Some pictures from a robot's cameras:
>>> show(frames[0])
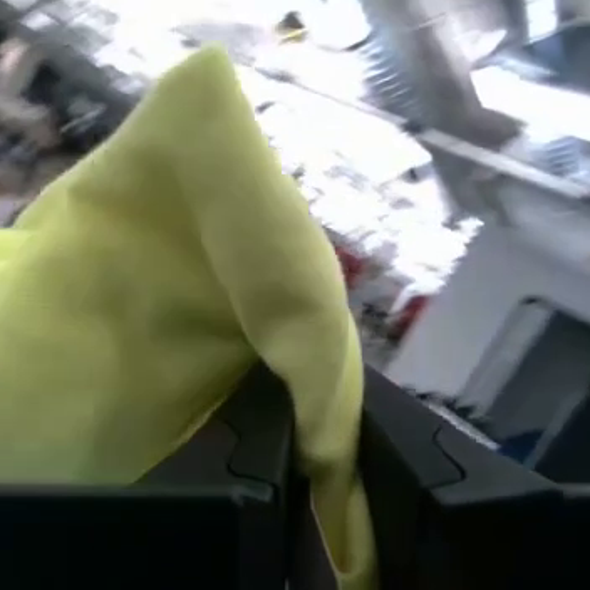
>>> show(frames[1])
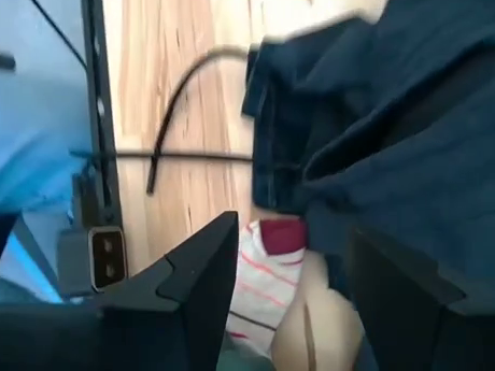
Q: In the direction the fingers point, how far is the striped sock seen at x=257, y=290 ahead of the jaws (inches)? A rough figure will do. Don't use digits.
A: five inches
